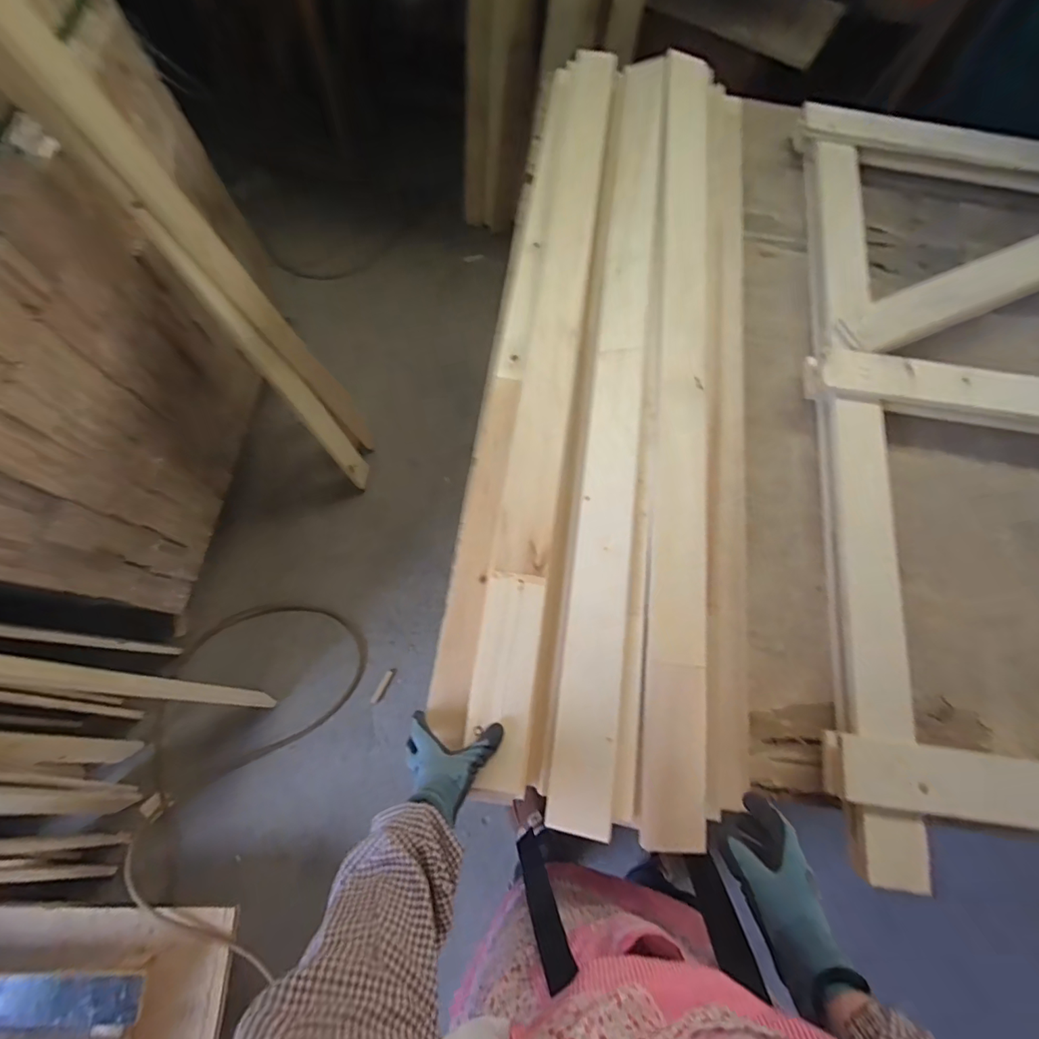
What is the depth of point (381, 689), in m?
1.234
